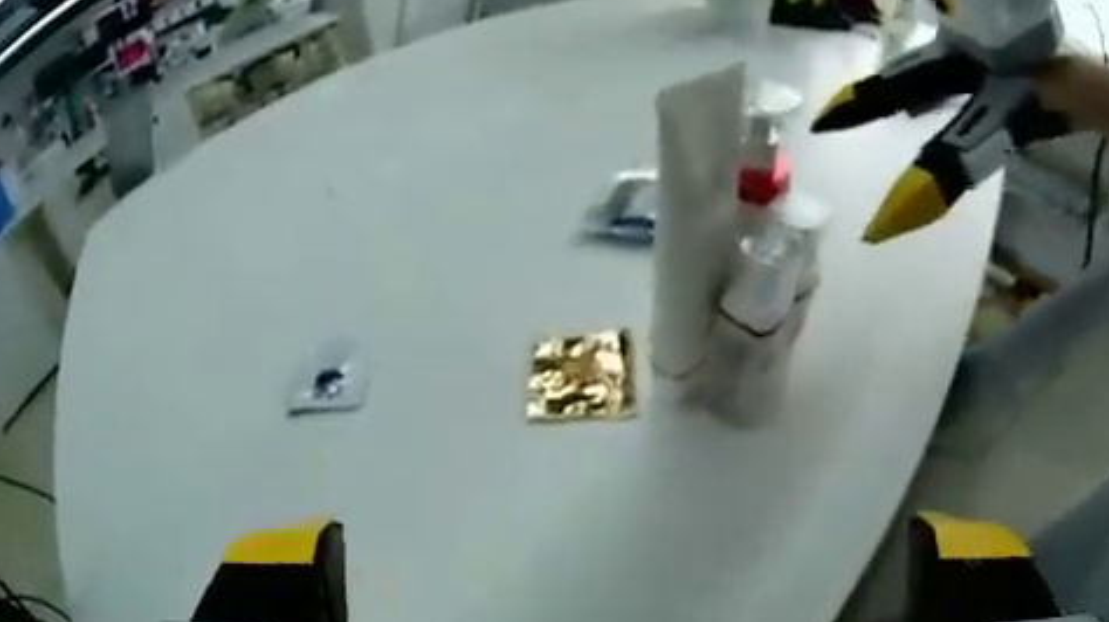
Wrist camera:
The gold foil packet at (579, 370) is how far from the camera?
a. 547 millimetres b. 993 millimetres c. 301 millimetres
c

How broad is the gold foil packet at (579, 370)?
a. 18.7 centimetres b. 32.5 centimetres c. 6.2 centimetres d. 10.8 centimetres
c

